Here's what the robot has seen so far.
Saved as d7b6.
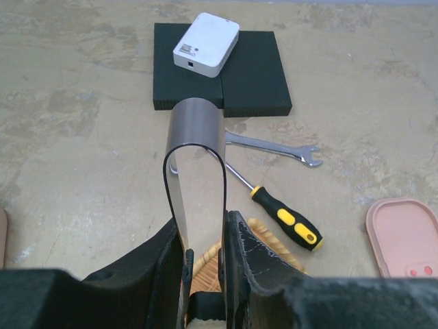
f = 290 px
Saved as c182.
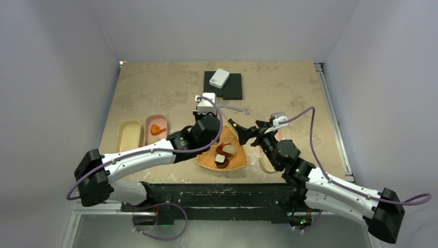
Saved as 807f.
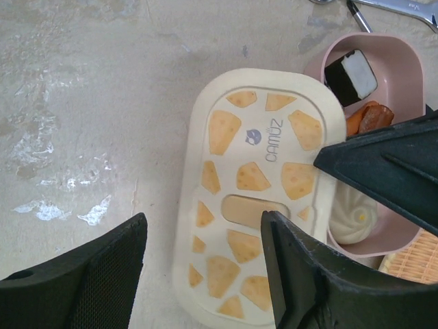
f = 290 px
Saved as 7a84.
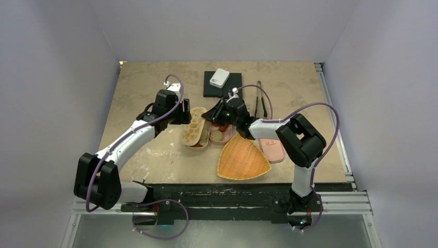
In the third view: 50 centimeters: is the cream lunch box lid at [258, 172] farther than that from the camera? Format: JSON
{"estimate": false}
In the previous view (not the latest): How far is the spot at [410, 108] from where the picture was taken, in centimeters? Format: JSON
{"estimate_cm": 26.2}
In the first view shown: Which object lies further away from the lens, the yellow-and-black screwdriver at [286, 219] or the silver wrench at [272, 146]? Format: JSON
{"estimate": "silver wrench"}
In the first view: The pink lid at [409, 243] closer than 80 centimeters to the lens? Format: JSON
{"estimate": true}
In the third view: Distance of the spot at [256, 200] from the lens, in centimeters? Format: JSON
{"estimate_cm": 19.7}
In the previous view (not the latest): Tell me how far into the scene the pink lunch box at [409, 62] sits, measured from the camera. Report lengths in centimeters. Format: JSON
{"estimate_cm": 25.5}
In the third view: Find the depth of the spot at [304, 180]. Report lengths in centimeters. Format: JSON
{"estimate_cm": 18.9}
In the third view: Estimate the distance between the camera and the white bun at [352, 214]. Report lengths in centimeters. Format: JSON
{"estimate_cm": 24.5}
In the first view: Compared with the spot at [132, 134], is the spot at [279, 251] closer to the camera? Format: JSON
{"estimate": true}
